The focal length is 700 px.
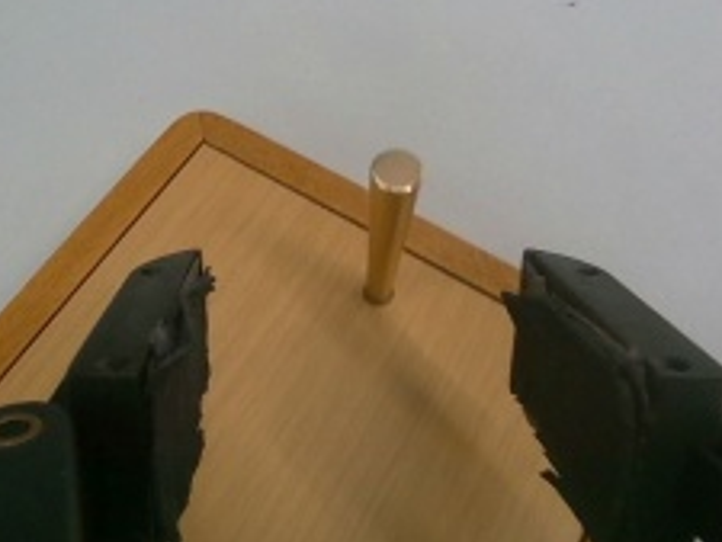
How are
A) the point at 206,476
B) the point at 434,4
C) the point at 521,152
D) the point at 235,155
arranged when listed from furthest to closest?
the point at 434,4 > the point at 521,152 > the point at 235,155 > the point at 206,476

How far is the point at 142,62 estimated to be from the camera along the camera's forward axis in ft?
0.615

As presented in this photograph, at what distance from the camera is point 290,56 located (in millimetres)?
194

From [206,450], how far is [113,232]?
48 millimetres

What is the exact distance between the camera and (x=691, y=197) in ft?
0.613

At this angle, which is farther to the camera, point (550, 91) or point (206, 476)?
point (550, 91)

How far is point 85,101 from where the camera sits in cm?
17.9

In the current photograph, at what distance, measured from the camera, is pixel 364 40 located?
0.200 m

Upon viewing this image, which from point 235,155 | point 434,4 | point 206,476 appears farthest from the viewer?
point 434,4

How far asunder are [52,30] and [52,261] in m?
0.090

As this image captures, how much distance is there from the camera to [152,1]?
7.78 inches

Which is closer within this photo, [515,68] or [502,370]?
[502,370]

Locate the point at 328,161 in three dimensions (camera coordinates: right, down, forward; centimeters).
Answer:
(-0.9, -2.8, 17.9)

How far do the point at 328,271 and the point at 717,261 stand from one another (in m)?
0.102

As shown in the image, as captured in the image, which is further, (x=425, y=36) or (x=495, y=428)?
(x=425, y=36)

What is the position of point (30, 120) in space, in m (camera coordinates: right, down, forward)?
(-0.086, -0.039, 0.175)

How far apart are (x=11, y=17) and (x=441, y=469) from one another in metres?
0.168

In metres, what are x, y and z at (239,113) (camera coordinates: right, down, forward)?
(-0.033, -0.042, 0.183)

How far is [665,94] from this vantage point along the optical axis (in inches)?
7.99

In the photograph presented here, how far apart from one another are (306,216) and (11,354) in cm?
6.3

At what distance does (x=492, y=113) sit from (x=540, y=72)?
0.074 feet

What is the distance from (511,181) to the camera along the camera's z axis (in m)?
0.183

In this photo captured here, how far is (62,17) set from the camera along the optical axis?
0.626ft
